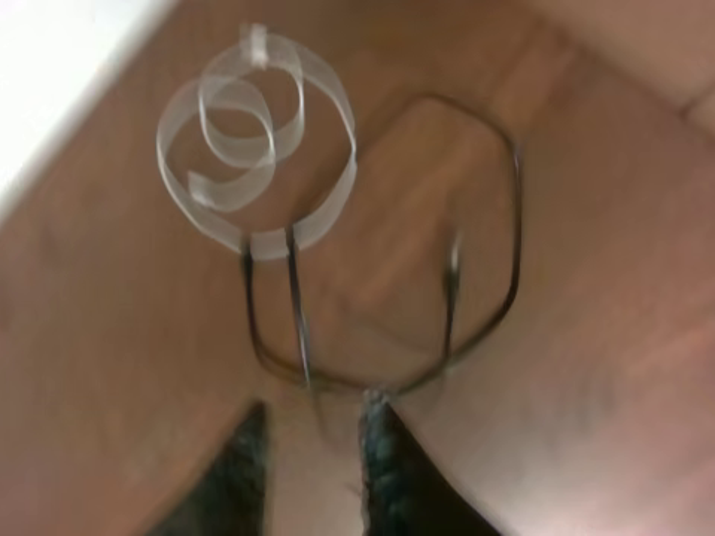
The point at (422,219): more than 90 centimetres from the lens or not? No.
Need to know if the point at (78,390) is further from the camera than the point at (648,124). Yes.
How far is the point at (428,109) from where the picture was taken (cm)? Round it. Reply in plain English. It's 41 centimetres away.
